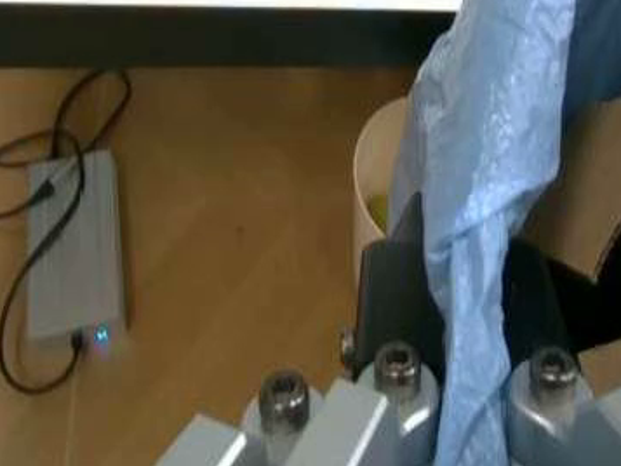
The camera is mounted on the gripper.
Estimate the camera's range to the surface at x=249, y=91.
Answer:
The camera is 1.156 m from the surface at x=249, y=91.
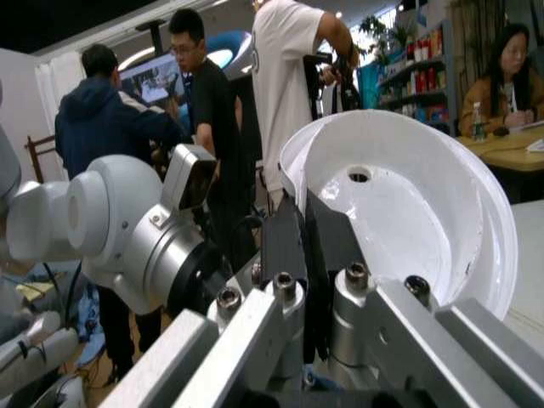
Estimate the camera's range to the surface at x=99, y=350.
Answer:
The camera is 1.867 m from the surface at x=99, y=350.
